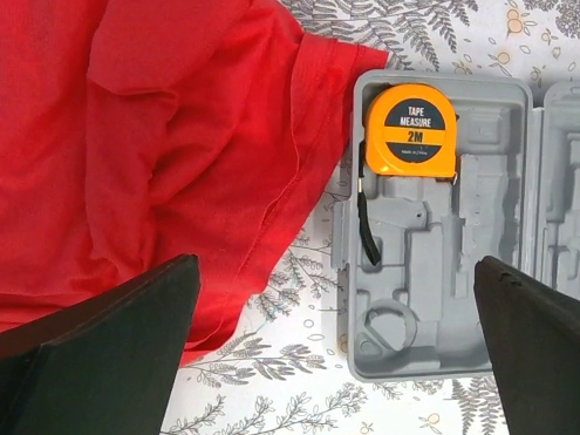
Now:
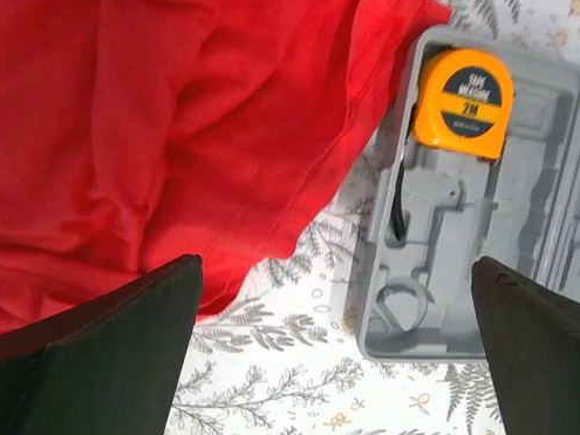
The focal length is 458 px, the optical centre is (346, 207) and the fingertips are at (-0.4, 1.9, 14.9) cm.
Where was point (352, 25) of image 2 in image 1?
[290, 84]
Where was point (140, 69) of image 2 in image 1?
[117, 152]
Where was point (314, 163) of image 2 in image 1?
[270, 205]
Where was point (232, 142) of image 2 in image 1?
[204, 198]
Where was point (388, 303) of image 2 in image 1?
[374, 325]
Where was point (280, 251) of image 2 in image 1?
[255, 285]
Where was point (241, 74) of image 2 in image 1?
[204, 141]
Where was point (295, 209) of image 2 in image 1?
[264, 247]
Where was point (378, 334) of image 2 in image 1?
[373, 356]
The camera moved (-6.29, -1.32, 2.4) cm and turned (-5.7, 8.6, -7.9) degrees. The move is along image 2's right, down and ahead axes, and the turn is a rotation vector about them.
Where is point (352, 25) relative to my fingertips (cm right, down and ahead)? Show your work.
Match in image 1: (290, 84)
Lens distortion: small
Without the rotation = (290, 84) rotated by (5.7, -8.6, 7.9) degrees = (237, 17)
Disparity in x = 237 - 352 = -115 px
Pixels from centre = 237 - 346 = -109 px
Depth = (focal length * move right - pixels from centre * move ahead) / disparity = (458 * (-6.29) - (-109) * 2.4) / (-115) = (-2880.82 - (-261.6)) / (-115) = -2619.22 / (-115) = 22.8 cm
Right of the camera = (x - centre x) * depth / focal length = (352 - 346) * 22.8 / 458 = 0.3 cm
Down from the camera = (y - centre y) * depth / focal length = (25 - 207) * 22.8 / 458 = -9.1 cm
Offset = (right, down, depth) - fingertips = (0.3, -9.1, 22.8) - (-0.4, 1.9, 14.9) = (0.7, -11.0, 7.9) cm
Would the fingertips close on that exact spot? no
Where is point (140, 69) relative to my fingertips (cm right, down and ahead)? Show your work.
Match in image 1: (117, 152)
Lens distortion: small
Without the rotation = (117, 152) rotated by (5.7, -8.6, 7.9) degrees = (32, 58)
Disparity in x = 32 - 140 = -108 px
Pixels from centre = 32 - 346 = -314 px
Depth = (focal length * move right - pixels from centre * move ahead) / disparity = (458 * (-6.29) - (-314) * 2.4) / (-108) = (-2880.82 - (-753.6)) / (-108) = -2127.22 / (-108) = 19.7 cm
Right of the camera: about -9.0 cm
Down from the camera: about -6.0 cm
Offset = (right, down, depth) - fingertips = (-9.0, -6.0, 19.7) - (-0.4, 1.9, 14.9) = (-8.6, -7.9, 4.8) cm
Would the fingertips close on that exact spot? no
